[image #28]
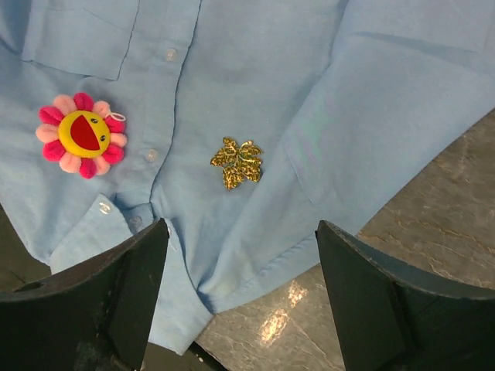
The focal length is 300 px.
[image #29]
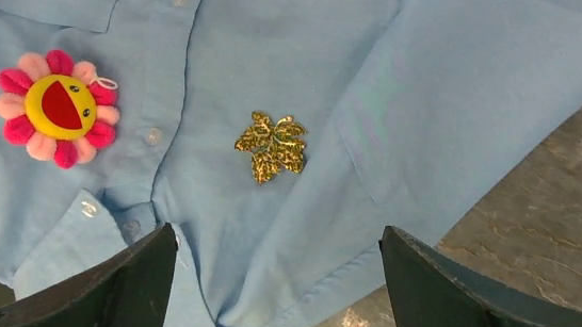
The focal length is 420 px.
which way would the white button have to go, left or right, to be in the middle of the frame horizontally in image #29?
right
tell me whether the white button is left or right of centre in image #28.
left
